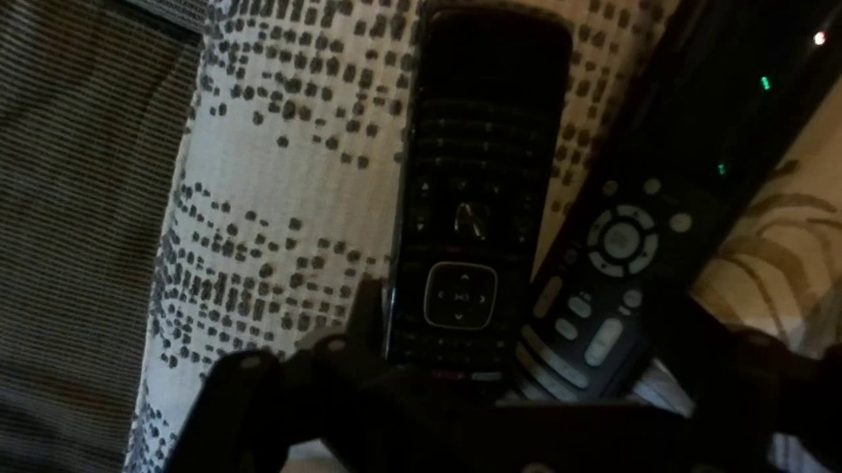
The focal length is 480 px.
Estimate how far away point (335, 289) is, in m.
0.200
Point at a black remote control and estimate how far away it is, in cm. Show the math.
Location: (495, 51)
Edges: (401, 184), (543, 203)
Apparent size = sqrt((543 - 401)**2 + (203 - 184)**2) = 143 px
Physical size ~ 5.3 cm
Depth = focal length * physical size / apparent size = 480 * 5.3 / 143 = 17.8 cm
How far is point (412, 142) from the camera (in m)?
0.175
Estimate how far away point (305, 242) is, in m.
0.197
